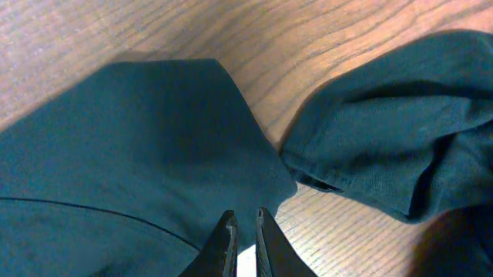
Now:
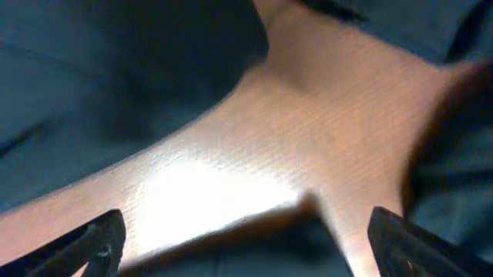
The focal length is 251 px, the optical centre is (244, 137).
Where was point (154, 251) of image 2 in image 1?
out of view
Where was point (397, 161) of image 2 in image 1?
out of view
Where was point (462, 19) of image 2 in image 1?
[414, 183]
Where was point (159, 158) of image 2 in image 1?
out of view
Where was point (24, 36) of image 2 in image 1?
[63, 210]
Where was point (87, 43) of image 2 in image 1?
[113, 213]
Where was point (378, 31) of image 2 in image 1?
[350, 196]
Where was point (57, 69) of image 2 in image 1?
[85, 235]
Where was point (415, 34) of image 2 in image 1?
[380, 198]
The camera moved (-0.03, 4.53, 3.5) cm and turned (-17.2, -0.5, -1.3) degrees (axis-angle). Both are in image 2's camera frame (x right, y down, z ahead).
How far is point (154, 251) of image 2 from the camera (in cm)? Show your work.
In image 1: out of view, so can't triangulate
Estimated depth ≈ 15.9 cm
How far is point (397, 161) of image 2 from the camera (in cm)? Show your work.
In image 1: out of view, so can't triangulate
Estimated depth ≈ 15.6 cm
